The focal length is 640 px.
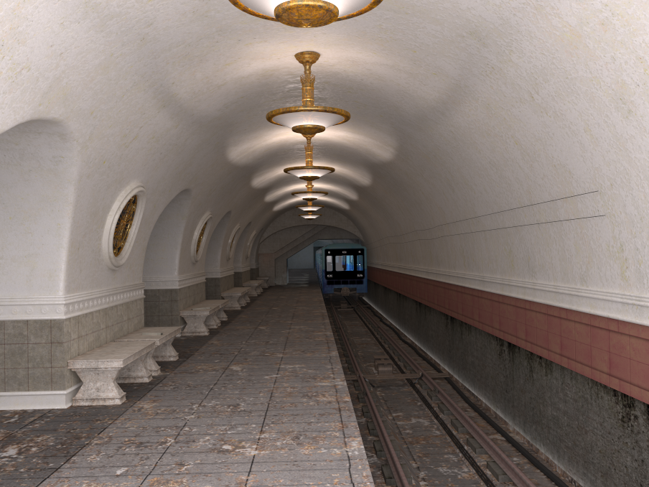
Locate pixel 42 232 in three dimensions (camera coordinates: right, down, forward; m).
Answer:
(-3.06, -0.12, 6.96)

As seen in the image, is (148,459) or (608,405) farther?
(608,405)

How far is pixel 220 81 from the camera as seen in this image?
783cm

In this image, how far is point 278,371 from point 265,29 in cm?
460

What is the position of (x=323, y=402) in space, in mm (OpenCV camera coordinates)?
(-11, 1748, 6988)

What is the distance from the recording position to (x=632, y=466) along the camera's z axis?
19.4 feet

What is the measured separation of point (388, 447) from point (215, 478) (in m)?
3.77

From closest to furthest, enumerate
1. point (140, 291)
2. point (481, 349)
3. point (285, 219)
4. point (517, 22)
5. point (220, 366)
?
1. point (517, 22)
2. point (220, 366)
3. point (140, 291)
4. point (481, 349)
5. point (285, 219)

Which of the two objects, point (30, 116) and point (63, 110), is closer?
point (30, 116)

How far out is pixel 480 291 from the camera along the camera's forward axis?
10764mm

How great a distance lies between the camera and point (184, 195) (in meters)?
12.1

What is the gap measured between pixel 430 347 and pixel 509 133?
9.69 metres

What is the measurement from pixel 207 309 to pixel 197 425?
7.42m

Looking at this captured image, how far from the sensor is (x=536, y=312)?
809 cm

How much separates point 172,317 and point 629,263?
31.2 feet

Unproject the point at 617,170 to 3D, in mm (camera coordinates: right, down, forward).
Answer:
(2509, -625, 5419)

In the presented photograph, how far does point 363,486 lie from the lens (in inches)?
175

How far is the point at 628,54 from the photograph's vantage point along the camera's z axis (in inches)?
173

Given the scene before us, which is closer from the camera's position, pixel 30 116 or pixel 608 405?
pixel 30 116

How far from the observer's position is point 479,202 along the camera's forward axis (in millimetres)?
9739

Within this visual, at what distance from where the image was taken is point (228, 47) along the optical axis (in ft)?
22.4

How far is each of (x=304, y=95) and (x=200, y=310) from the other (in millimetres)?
6819

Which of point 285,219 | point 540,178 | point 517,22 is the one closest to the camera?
point 517,22
